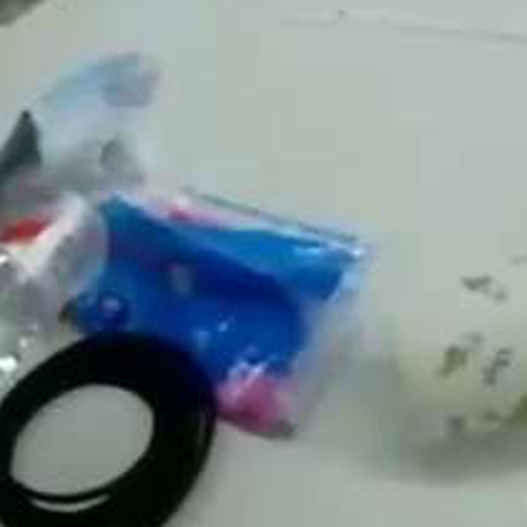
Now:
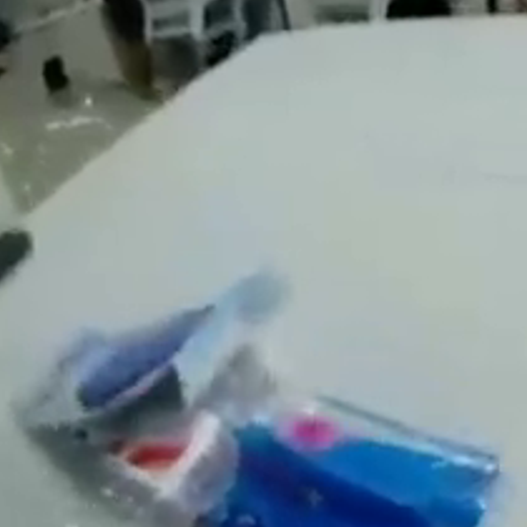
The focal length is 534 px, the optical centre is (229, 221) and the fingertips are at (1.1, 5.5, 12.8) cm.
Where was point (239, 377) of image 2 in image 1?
[107, 169]
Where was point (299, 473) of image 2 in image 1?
[166, 250]
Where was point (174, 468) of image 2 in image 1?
[39, 242]
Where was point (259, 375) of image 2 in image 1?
[128, 166]
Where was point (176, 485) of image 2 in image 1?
[42, 263]
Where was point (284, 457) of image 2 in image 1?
[151, 235]
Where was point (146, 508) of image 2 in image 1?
[12, 290]
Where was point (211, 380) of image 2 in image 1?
[76, 165]
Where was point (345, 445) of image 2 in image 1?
[213, 227]
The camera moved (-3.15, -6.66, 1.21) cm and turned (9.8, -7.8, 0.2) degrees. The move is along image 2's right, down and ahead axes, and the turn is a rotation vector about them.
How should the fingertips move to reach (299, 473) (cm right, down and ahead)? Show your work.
Match in image 1: (166, 250)
Lens distortion: too large to triangulate
Depth ≈ 23.5 cm
Right of the camera ≈ 3.4 cm
Down from the camera ≈ 12.1 cm
Offset = (right, down, depth) − fingertips = (3.4, 12.1, 23.5) − (1.1, 5.5, 12.8) = (2.3, 6.6, 10.7) cm
Between the fingers? no
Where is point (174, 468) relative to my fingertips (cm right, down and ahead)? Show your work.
Match in image 1: (39, 242)
Lens distortion: too large to triangulate
Depth ≈ 23.6 cm
Right of the camera ≈ -2.6 cm
Down from the camera ≈ 11.9 cm
Offset = (right, down, depth) − fingertips = (-2.6, 11.9, 23.6) − (1.1, 5.5, 12.8) = (-3.7, 6.4, 10.8) cm
Between the fingers? no
